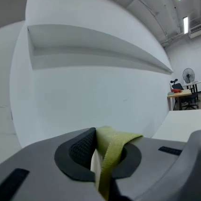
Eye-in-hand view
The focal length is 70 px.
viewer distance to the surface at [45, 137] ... 27.0 centimeters
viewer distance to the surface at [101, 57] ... 48.0 centimeters
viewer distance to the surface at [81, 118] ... 37.6 centimeters
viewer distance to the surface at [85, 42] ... 36.5 centimeters
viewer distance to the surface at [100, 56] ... 47.5 centimeters
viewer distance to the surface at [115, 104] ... 51.1 centimeters
